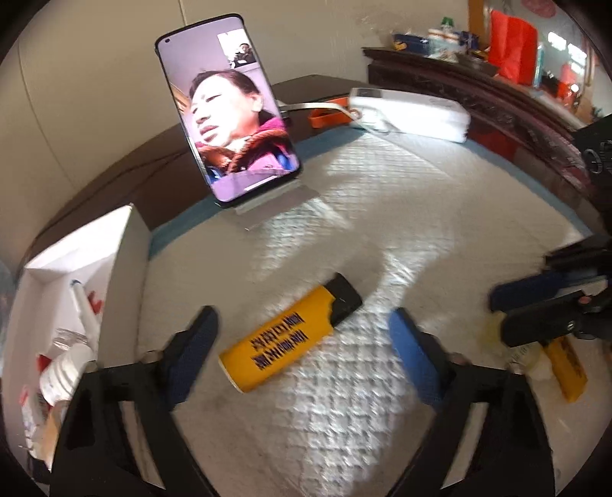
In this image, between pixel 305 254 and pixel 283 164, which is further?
pixel 283 164

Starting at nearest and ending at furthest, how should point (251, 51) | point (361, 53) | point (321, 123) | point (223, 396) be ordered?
1. point (223, 396)
2. point (251, 51)
3. point (321, 123)
4. point (361, 53)

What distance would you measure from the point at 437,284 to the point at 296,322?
86 millimetres

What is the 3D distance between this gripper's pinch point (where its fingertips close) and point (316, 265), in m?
0.030

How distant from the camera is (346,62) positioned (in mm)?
549

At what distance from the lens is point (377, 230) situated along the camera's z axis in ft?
0.505

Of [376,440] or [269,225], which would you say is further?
[269,225]

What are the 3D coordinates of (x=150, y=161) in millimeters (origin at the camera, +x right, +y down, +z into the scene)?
(-246, -144, 302)

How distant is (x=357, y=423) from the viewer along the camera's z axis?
0.086 metres

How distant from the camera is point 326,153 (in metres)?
0.220

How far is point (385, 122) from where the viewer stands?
23.2cm

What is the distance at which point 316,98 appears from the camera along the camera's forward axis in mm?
344

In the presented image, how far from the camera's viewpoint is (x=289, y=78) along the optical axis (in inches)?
20.01

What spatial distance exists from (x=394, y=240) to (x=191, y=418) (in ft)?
0.537

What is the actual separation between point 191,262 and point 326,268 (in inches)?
3.79

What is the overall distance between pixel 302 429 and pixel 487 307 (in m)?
0.124

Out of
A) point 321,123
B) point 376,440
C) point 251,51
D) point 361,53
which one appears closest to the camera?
point 376,440

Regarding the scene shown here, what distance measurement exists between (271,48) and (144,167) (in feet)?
1.420

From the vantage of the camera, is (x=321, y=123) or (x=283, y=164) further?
(x=321, y=123)

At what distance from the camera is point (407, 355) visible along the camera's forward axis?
8.2 cm

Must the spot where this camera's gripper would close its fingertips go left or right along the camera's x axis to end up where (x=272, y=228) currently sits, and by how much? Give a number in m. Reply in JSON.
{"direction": "left", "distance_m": 0.021}

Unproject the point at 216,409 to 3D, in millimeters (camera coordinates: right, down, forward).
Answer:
(-45, 82, 96)

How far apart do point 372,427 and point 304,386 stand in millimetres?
40

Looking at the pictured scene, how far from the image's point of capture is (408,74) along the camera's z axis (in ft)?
1.637

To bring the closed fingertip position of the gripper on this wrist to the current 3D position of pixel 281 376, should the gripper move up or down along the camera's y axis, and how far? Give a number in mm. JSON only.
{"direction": "down", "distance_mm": 28}

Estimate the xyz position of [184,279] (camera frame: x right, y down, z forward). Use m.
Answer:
(-0.082, 0.020, 0.149)

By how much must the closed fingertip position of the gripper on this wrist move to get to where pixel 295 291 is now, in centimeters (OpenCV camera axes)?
(-0.4, -1.2, 0.4)
